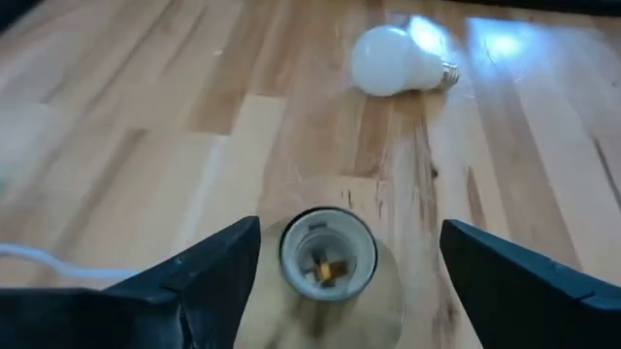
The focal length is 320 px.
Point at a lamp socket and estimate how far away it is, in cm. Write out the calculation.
Pixel: (327, 254)
Opposite edges: (278, 254), (376, 254)
Size in pixels = 376 - 278 = 98 px
True size ≈ 4.0 cm
Depth = focal length * true size / size in pixels = 320 * 4.0 / 98 = 13.1 cm
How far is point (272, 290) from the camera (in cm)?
19.4
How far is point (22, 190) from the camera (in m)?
0.224
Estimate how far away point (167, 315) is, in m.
0.055
